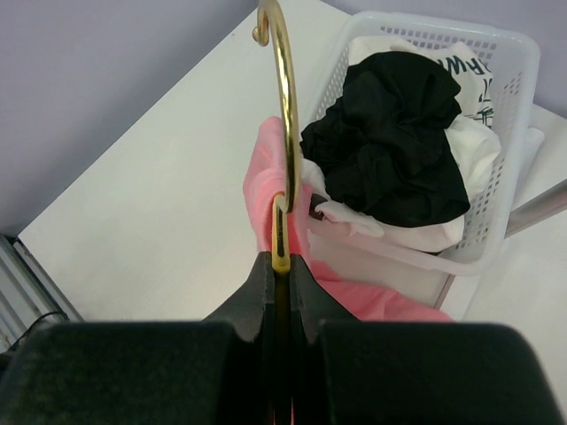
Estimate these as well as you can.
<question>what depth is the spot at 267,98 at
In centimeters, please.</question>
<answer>The camera is 61.3 cm from the spot at 267,98.</answer>
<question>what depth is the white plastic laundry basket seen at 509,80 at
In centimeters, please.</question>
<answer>The camera is 45.6 cm from the white plastic laundry basket seen at 509,80.</answer>
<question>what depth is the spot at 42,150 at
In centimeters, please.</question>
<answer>The camera is 58.7 cm from the spot at 42,150.</answer>
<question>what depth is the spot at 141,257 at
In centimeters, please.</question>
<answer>The camera is 54.5 cm from the spot at 141,257.</answer>
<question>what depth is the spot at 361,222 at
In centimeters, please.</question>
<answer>The camera is 38.2 cm from the spot at 361,222.</answer>
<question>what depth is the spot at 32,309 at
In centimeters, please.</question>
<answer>The camera is 54.1 cm from the spot at 32,309.</answer>
